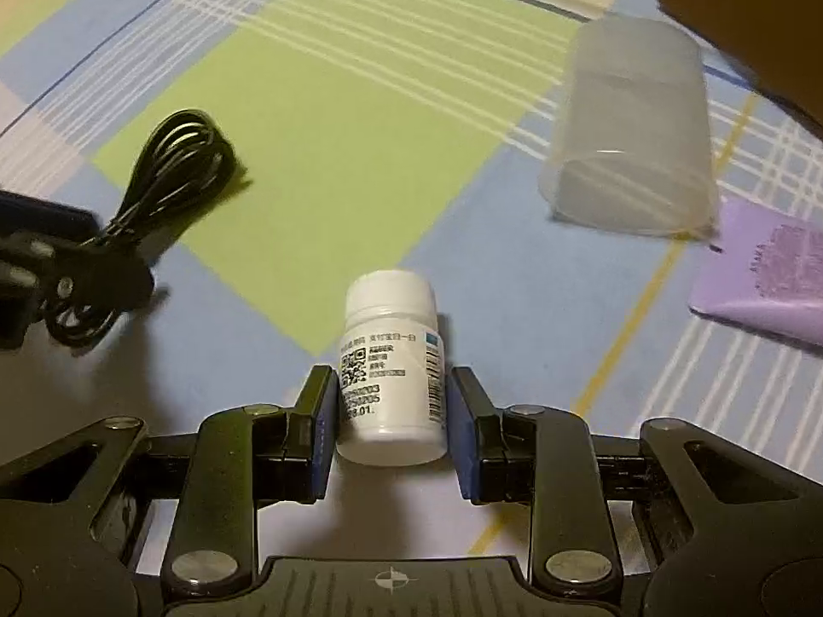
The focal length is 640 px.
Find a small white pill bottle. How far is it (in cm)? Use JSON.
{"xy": [390, 349], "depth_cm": 13.7}
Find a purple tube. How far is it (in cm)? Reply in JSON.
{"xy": [773, 273], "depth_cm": 16.1}
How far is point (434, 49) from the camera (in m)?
0.25
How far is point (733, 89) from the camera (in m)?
0.21
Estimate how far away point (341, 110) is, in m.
0.24
